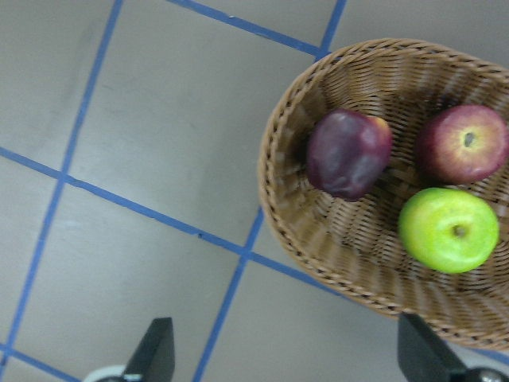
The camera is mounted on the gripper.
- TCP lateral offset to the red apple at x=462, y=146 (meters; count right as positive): 0.163
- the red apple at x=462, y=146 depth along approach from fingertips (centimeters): 16.5
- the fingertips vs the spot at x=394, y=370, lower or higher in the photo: higher
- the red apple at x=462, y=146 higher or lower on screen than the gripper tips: higher
